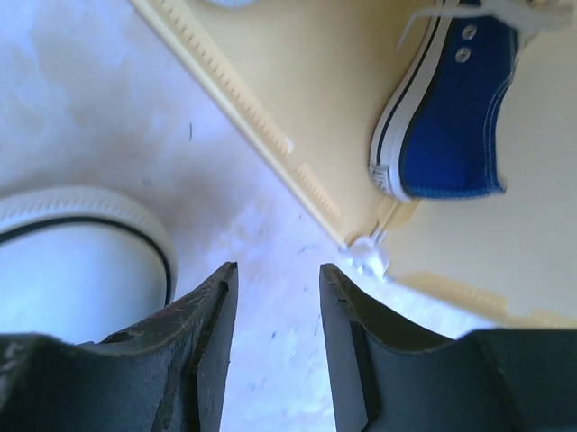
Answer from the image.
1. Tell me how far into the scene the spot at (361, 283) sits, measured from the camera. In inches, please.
10.6 inches.
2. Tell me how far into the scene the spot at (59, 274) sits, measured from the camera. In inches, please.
4.1 inches.
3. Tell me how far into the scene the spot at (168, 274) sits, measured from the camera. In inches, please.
5.1 inches.
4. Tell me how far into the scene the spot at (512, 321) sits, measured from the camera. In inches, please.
7.1 inches.
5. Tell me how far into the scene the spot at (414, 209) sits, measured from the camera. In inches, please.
10.2 inches.
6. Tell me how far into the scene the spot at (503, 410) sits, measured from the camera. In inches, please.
1.4 inches.
